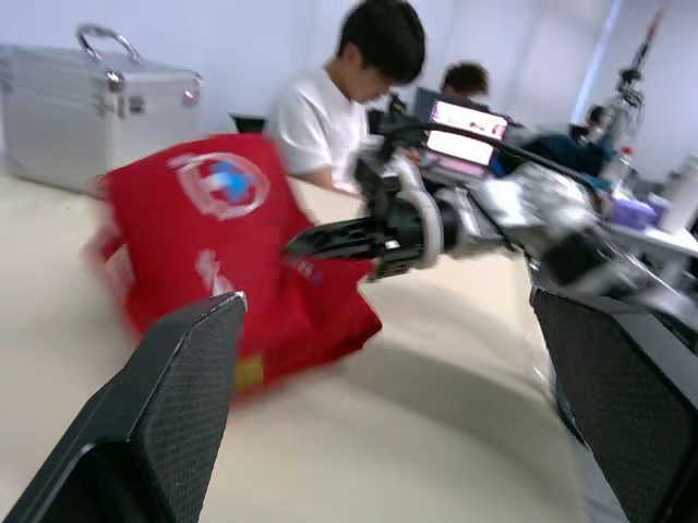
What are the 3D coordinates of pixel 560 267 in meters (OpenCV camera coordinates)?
(0.164, 0.003, 0.332)

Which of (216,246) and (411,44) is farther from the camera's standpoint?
(411,44)

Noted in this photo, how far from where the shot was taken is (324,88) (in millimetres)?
972

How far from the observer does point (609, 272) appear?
0.309 metres

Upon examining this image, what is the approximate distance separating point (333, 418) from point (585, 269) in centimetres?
21.5

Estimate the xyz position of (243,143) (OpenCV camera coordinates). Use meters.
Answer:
(-0.081, -0.092, 0.324)

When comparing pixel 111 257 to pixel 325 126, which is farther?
pixel 325 126

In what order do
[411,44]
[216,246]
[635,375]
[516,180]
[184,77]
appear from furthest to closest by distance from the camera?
[411,44] > [184,77] > [516,180] > [216,246] > [635,375]

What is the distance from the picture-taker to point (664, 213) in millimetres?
1184

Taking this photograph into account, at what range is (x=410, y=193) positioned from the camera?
1.049 feet

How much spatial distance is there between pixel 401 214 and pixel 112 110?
0.391 meters

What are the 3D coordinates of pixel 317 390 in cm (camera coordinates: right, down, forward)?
(-2.3, 9.1, 30.6)

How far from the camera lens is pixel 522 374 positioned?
0.385 metres

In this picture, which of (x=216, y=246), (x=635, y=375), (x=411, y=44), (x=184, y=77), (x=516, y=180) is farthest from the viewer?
(x=411, y=44)

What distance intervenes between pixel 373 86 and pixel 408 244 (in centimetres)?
78.2

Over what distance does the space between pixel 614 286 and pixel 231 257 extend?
0.271 metres

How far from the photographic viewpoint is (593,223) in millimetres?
326

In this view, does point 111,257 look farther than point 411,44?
No

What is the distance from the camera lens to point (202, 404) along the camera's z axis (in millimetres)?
76

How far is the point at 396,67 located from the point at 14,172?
74.5cm

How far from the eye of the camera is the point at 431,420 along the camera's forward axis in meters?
0.308

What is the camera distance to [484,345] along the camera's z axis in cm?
41.3

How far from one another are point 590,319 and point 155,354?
77 millimetres
